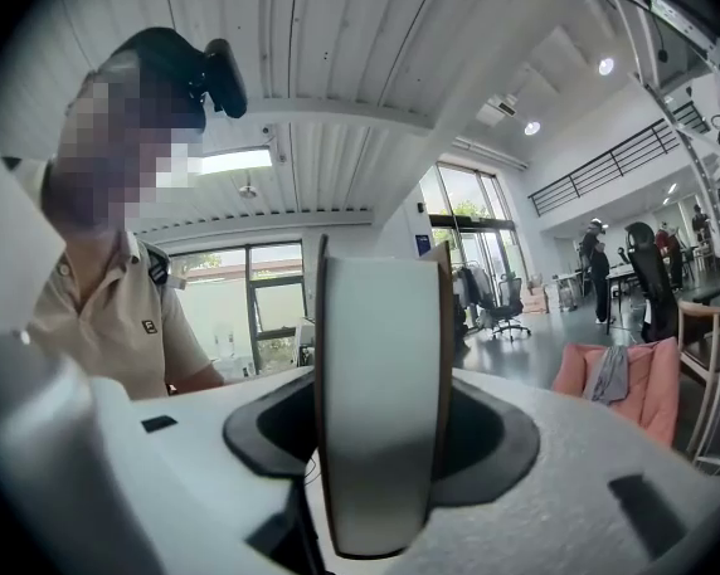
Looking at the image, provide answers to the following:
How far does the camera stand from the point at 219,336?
228.5cm

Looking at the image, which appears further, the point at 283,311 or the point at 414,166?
the point at 283,311

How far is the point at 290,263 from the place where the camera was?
3165 millimetres

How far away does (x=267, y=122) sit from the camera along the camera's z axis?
1073mm

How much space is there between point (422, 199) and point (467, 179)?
2.530m

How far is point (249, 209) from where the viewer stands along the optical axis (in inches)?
99.34

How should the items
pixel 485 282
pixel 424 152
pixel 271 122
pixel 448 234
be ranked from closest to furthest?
1. pixel 271 122
2. pixel 424 152
3. pixel 485 282
4. pixel 448 234

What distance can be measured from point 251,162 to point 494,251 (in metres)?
5.506

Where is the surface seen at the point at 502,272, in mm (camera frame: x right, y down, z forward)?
(3859, -364, 4323)

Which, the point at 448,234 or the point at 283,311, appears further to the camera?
the point at 448,234

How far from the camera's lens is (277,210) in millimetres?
2724

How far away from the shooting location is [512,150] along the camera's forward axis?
14.136 ft

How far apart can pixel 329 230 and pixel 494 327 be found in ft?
11.890

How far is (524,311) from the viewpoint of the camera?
4.002 m

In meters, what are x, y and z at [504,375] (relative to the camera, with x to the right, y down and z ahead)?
(1.578, 1.019, 1.689)

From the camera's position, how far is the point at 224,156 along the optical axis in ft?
3.649

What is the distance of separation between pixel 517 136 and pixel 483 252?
4.265 meters

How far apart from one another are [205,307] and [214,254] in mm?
898

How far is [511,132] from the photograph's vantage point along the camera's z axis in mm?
3646

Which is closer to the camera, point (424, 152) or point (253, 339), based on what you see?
point (424, 152)

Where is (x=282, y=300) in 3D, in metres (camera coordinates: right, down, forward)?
(-1.290, 0.218, 3.084)

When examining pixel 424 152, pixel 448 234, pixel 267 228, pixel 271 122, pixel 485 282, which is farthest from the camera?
pixel 448 234

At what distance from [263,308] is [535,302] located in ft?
19.762
